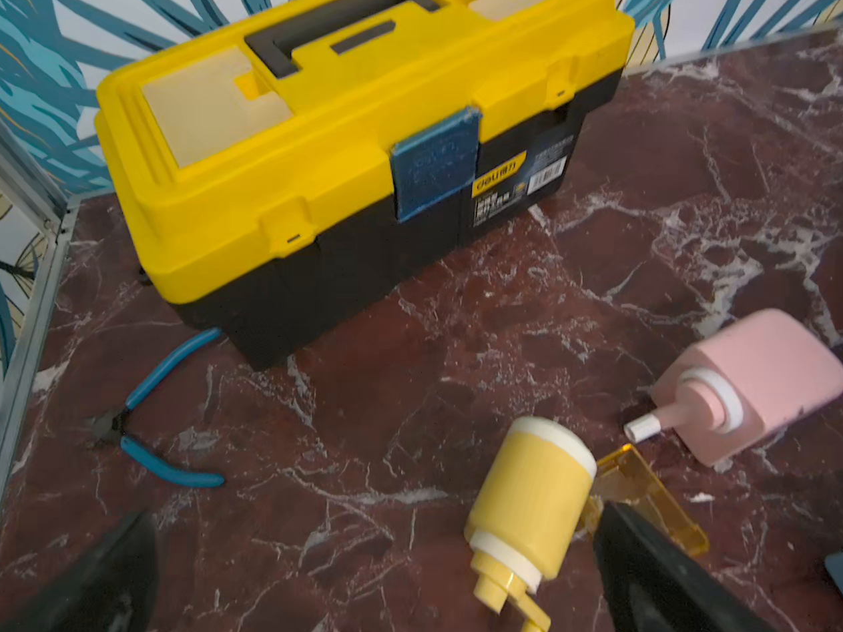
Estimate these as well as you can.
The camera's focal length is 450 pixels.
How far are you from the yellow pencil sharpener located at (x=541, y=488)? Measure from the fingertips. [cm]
~15.9 centimetres

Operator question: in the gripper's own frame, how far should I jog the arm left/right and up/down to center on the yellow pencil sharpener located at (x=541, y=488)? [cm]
8.1 centimetres right; 10.4 centimetres down

